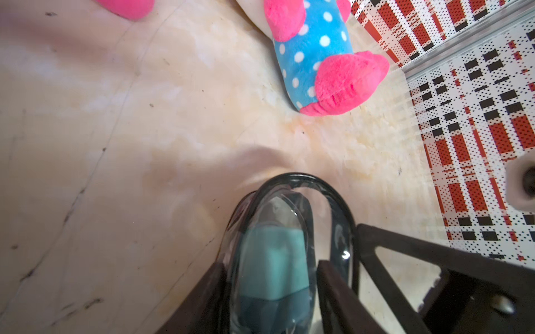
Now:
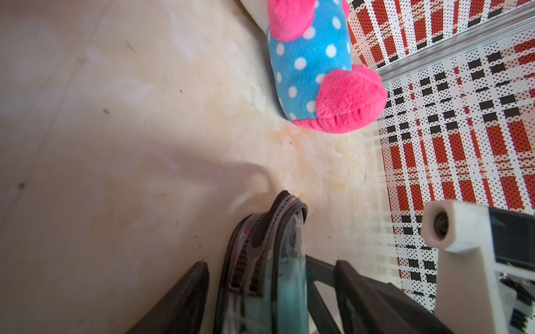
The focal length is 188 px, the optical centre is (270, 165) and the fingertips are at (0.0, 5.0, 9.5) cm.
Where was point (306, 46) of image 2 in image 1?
[302, 41]
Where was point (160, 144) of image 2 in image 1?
[187, 128]
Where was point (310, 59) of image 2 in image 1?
[306, 51]
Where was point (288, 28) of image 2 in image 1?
[283, 29]
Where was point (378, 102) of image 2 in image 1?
[369, 75]
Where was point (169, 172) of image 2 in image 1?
[194, 149]
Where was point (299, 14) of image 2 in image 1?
[290, 15]
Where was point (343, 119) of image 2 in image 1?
[340, 97]
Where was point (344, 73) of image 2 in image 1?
[336, 57]
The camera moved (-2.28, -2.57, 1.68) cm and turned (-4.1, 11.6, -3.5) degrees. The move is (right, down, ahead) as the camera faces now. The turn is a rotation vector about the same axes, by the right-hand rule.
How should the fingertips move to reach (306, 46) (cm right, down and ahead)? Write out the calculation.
Same point in image 1: (302, 41)
Lens distortion: small
With the camera's turn undone = (302, 41) rotated by (4.1, -11.6, 3.5) degrees = (272, 24)
Shift in x = 272 - 306 = -34 px
Pixels from centre = 272 - 270 = 2 px
Depth = (focal length * move right - pixels from centre * move ahead) / shift = (188 * (-2.28) - 2 * 1.68) / (-34) = (-428.64 - 3.36) / (-34) = -432 / (-34) = 12.7 cm
Right of the camera: about 2.4 cm
Down from the camera: about -7.5 cm
From the fingertips = (right, down, depth) - fingertips = (2.4, -7.5, 12.7) - (0.0, 5.0, 9.5) = (2.4, -12.5, 3.2) cm
Between the fingers? no
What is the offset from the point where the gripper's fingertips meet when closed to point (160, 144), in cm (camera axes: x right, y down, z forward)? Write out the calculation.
Same point in image 1: (187, 128)
Lens distortion: small
With the camera's turn undone = (187, 128) rotated by (4.1, -11.6, 3.5) degrees = (137, 101)
Shift in y = 101 - 144 = -43 px
Pixels from centre = 101 - 165 = -64 px
Depth = (focal length * move down - pixels from centre * move ahead) / shift = (188 * (-2.57) - (-64) * 1.68) / (-43) = (-483.16 - (-107.52)) / (-43) = -375.64 / (-43) = 8.7 cm
Right of the camera = (x - centre x) * depth / focal length = (160 - 270) * 8.7 / 188 = -5.1 cm
Down from the camera = (y - centre y) * depth / focal length = (144 - 165) * 8.7 / 188 = -1.0 cm
From the fingertips = (right, down, depth) - fingertips = (-5.1, -1.0, 8.7) - (0.0, 5.0, 9.5) = (-5.1, -6.0, -0.8) cm
Between the fingers? no
